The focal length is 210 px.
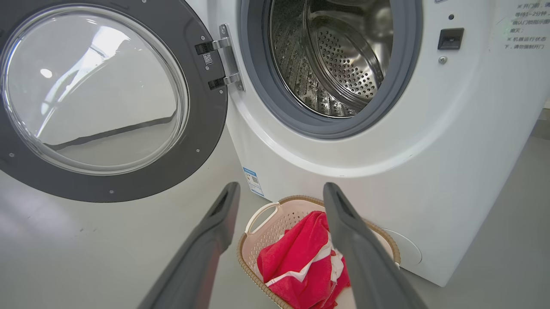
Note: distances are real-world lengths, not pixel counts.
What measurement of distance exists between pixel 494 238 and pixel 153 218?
3.359 ft

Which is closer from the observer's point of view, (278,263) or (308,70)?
(278,263)

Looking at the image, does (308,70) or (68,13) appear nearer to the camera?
(68,13)

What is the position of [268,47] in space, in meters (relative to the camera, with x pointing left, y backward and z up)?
(0.012, -0.478, 0.239)

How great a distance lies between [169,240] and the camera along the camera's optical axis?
2.238 ft

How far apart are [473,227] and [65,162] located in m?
0.680

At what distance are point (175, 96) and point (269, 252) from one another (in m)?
0.369

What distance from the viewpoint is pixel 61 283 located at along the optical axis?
616 millimetres

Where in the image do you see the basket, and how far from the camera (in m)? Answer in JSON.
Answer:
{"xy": [275, 223], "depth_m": 0.521}

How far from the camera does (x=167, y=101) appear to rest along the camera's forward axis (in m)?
0.428

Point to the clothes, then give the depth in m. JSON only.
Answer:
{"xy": [300, 262], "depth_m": 0.379}

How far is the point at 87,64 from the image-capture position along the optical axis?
33.7 centimetres

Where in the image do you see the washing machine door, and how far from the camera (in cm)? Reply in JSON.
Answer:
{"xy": [95, 90], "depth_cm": 35.4}

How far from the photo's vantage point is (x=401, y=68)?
27.0 cm

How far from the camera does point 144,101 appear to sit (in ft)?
1.331

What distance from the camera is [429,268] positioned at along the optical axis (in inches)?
15.62

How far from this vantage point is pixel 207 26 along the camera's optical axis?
0.443 meters

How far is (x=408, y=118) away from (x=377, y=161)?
0.302 feet

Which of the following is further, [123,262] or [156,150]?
[123,262]

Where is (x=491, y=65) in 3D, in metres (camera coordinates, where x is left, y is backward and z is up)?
(-0.218, -0.202, 0.088)
